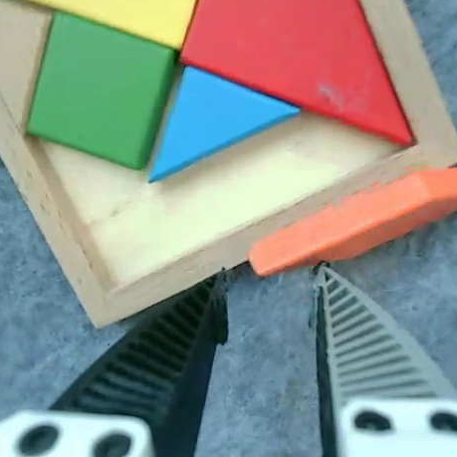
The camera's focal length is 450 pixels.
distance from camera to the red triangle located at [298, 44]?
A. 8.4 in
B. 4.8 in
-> B
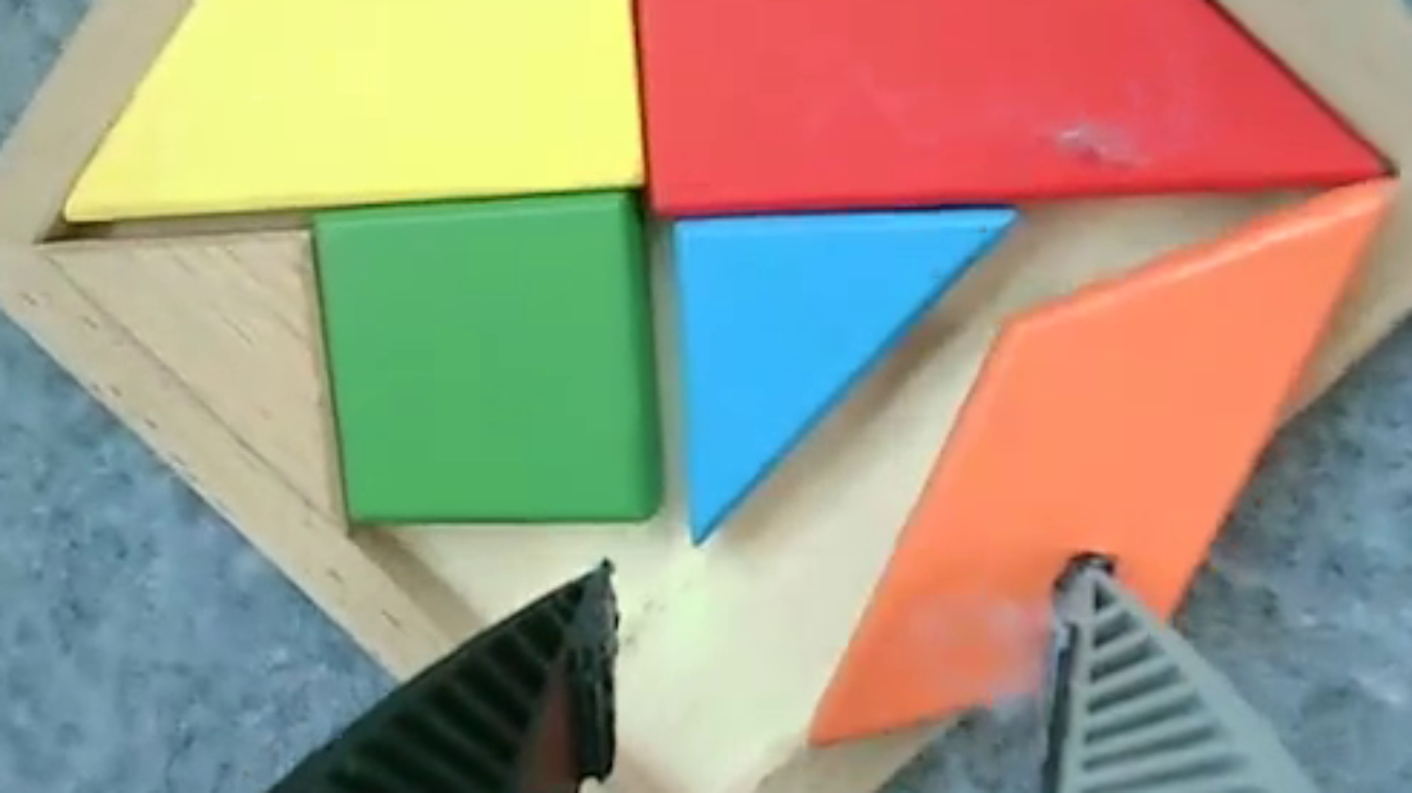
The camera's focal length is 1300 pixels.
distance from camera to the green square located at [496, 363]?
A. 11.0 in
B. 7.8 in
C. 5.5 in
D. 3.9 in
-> C
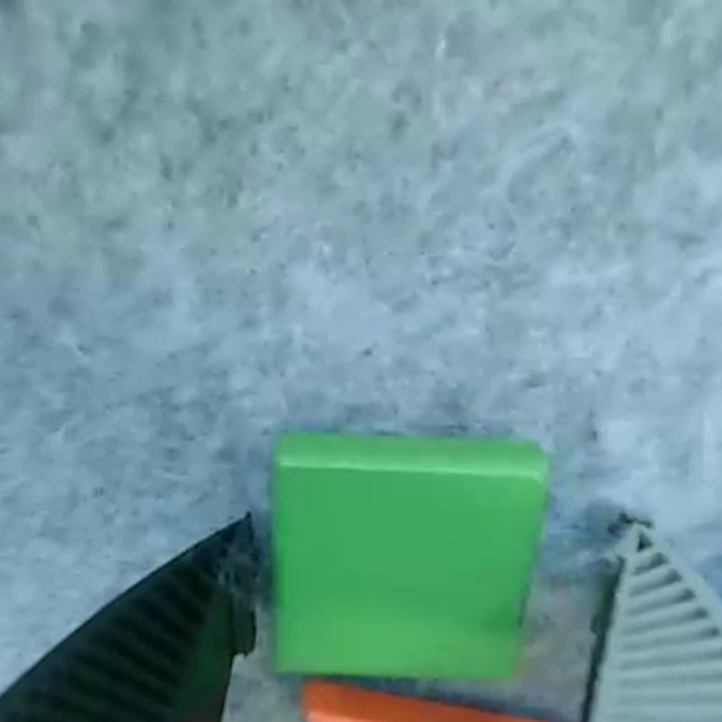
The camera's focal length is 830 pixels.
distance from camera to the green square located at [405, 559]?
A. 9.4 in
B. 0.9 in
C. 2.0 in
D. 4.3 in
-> D
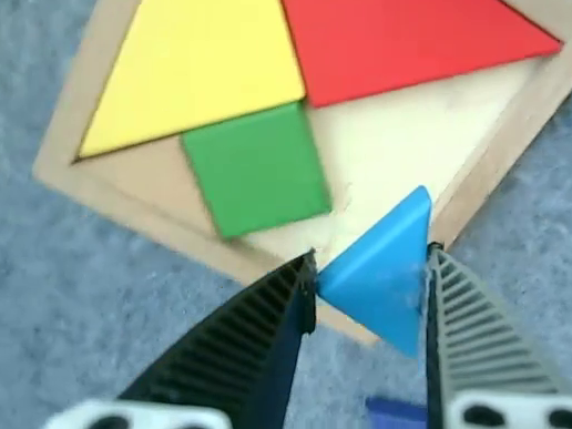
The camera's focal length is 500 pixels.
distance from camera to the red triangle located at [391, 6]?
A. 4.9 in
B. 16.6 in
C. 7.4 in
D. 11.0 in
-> A
